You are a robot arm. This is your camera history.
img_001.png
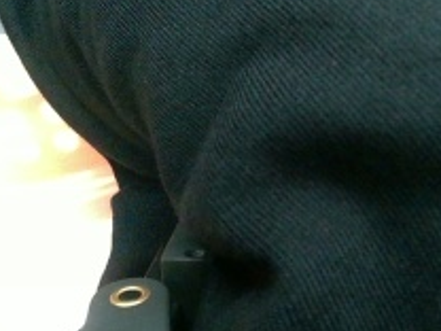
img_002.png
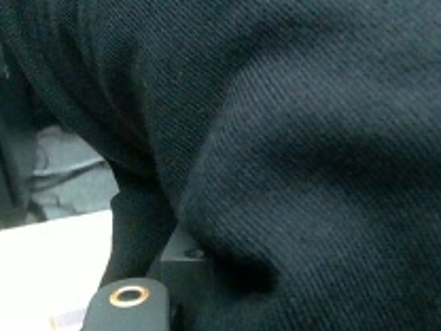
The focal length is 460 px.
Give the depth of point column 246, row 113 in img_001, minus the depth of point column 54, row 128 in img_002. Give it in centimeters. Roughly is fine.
-235 cm

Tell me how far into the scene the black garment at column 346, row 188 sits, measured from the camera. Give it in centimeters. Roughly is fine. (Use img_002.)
approx. 6 cm

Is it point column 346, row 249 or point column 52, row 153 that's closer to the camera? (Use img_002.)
point column 346, row 249

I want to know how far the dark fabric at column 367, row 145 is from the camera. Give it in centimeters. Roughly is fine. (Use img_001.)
approx. 6 cm

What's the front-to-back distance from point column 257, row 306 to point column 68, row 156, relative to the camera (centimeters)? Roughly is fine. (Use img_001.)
approx. 16 cm

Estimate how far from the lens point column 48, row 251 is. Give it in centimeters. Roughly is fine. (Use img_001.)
approx. 19 cm

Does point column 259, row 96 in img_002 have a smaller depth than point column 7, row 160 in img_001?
yes

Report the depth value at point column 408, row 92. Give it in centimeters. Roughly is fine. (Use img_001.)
approx. 5 cm

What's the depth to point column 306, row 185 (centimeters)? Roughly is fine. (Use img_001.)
approx. 6 cm

